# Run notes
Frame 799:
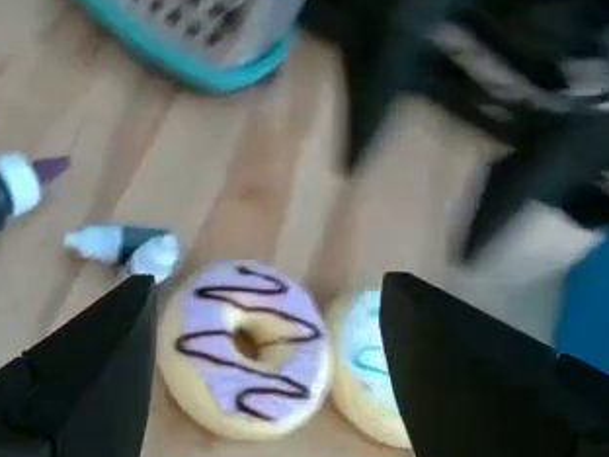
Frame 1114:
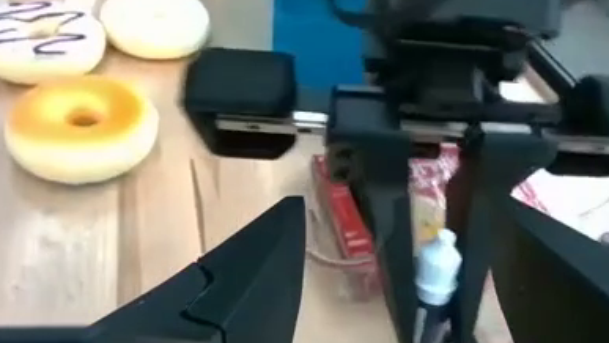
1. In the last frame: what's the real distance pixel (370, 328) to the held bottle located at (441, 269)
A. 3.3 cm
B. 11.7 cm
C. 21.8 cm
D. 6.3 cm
B. 11.7 cm
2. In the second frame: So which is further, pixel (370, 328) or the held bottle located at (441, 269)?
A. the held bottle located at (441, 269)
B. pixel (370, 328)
B. pixel (370, 328)
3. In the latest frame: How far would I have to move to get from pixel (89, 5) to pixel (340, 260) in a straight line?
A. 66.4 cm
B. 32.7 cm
B. 32.7 cm
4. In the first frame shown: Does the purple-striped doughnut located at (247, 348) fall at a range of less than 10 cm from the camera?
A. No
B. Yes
A. No
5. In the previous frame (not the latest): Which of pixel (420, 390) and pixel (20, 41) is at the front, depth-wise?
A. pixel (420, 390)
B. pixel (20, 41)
A. pixel (420, 390)
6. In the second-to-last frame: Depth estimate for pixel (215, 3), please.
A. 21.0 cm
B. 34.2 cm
B. 34.2 cm
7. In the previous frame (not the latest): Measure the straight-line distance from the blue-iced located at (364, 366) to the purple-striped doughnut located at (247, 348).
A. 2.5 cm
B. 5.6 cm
B. 5.6 cm
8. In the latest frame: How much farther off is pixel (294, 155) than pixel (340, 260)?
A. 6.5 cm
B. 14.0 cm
A. 6.5 cm
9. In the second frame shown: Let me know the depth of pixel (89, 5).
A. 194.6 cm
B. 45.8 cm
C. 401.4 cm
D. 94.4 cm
B. 45.8 cm
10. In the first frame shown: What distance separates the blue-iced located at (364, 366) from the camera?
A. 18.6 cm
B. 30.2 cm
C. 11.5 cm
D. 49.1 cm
B. 30.2 cm
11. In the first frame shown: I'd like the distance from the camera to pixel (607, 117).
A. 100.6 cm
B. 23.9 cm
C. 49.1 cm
B. 23.9 cm
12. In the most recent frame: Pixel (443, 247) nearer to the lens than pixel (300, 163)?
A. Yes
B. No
A. Yes
